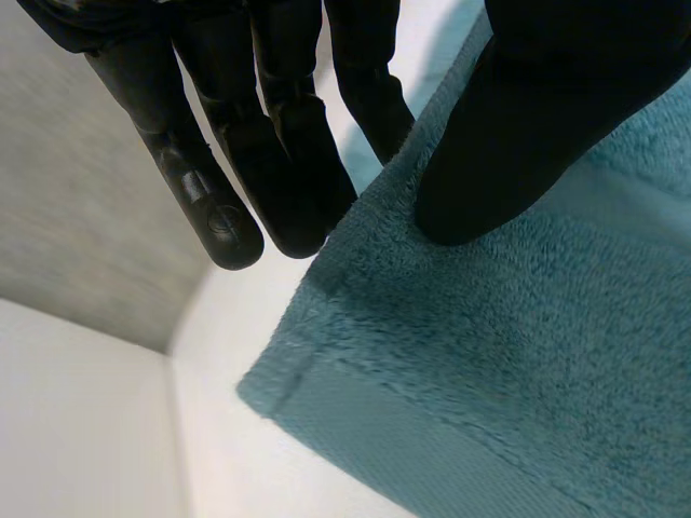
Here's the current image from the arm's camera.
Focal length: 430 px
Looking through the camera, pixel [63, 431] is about 15.3 in away.
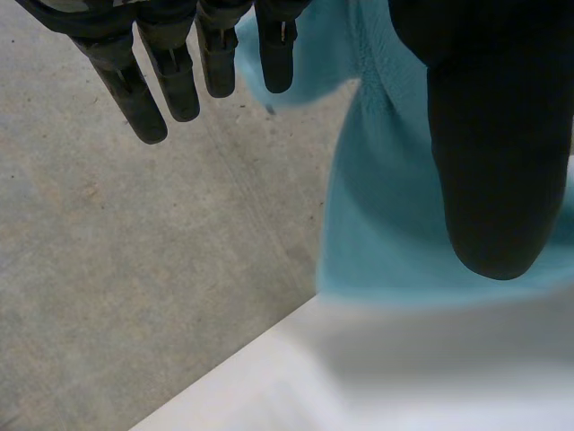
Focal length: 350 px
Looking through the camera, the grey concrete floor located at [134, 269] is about 25.2 in away.
